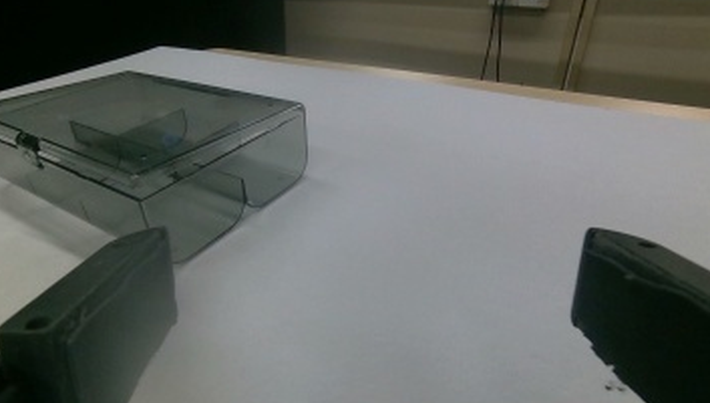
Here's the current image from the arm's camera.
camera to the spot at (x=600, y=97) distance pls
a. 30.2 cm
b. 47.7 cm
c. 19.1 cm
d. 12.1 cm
b
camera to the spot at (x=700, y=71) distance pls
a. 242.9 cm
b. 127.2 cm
b
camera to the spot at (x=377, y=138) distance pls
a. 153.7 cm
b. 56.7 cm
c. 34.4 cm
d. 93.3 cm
c
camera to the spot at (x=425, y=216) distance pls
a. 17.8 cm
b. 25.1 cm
b
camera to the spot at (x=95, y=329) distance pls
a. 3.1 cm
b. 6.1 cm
b
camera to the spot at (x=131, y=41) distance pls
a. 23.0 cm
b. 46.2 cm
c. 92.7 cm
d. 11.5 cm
c
